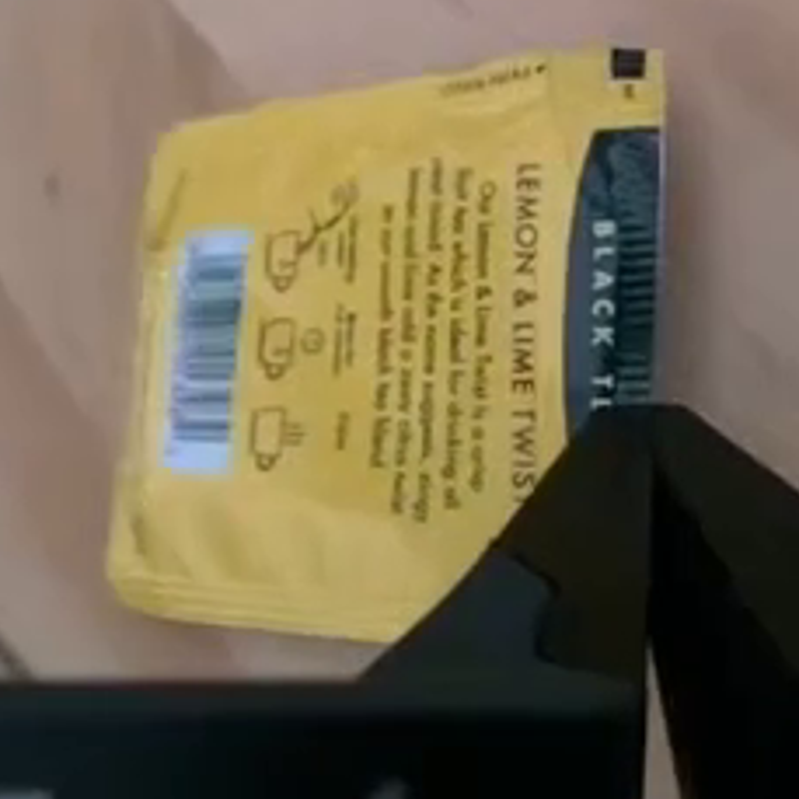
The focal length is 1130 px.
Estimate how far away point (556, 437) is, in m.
0.12
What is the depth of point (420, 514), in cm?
12.3
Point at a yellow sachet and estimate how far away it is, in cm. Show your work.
Position in the image: (399, 239)
Opposite edges: (363, 635), (418, 80)
Apparent span = sqrt((418 - 363)**2 + (635 - 80)**2) = 558 px
Actual span ~ 6.4 cm
Distance from the camera = focal length * actual span / apparent span = 1130 * 6.4 / 558 = 13.0 cm
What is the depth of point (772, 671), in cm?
6.2
